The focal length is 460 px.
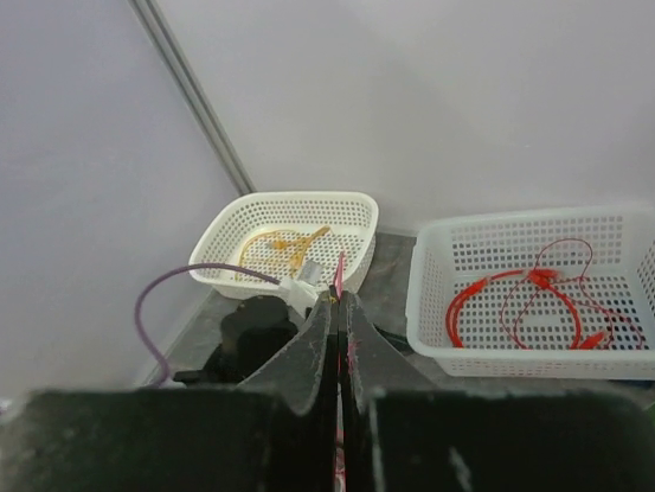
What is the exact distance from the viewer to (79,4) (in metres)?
0.723

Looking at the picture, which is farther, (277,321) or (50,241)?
(50,241)

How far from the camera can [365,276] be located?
848 mm

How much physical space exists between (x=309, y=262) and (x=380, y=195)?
0.188 metres

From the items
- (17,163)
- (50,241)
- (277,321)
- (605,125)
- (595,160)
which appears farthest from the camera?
(50,241)

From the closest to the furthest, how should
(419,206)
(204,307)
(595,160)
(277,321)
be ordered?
1. (277,321)
2. (595,160)
3. (419,206)
4. (204,307)

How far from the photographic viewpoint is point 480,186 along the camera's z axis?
0.757 metres

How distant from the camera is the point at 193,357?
0.846 metres

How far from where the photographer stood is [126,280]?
2.840 feet

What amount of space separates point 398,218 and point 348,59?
0.327m

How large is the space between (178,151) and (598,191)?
745 mm

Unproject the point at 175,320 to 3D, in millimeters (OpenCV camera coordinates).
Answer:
(-304, 150, 944)

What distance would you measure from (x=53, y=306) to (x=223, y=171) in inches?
16.78

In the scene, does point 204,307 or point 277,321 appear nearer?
point 277,321

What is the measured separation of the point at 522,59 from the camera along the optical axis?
0.576 meters

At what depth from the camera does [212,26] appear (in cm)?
77.8

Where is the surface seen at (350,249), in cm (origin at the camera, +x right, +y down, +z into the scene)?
(4.5, 0.7, 90.2)

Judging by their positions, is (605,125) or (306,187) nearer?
(605,125)

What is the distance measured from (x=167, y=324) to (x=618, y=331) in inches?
31.30

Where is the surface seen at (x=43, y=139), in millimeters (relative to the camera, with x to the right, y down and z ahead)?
(-431, -162, 711)

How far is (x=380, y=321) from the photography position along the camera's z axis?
77.1 centimetres

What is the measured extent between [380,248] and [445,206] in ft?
0.481

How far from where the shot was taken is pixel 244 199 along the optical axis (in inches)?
39.19
